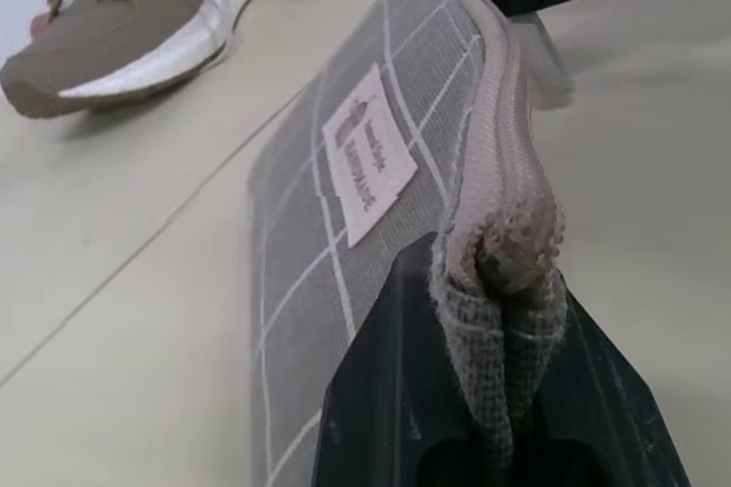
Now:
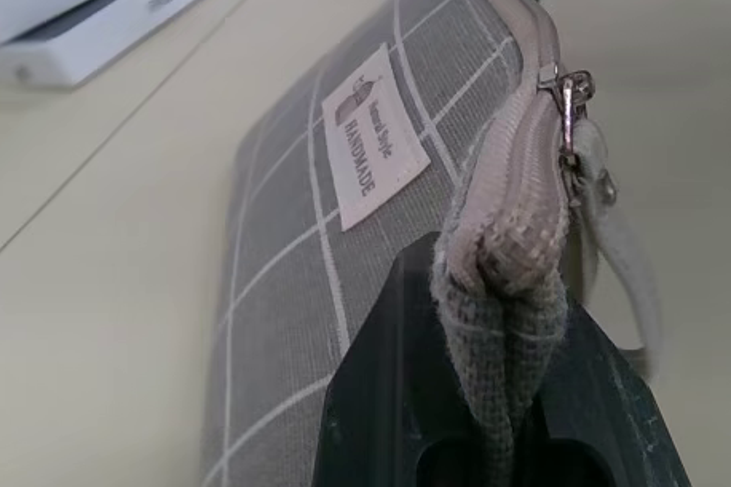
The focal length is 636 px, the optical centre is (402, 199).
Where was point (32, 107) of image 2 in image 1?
out of view
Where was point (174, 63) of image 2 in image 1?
out of view
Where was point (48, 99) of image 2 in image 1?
out of view
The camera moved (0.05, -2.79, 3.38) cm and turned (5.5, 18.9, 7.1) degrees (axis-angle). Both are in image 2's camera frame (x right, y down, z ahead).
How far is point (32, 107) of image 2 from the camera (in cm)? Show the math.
In image 1: out of view, so can't triangulate
Depth by eye ~ 36.7 cm
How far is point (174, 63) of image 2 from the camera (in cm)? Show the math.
In image 1: out of view, so can't triangulate
Depth by eye ~ 36.3 cm
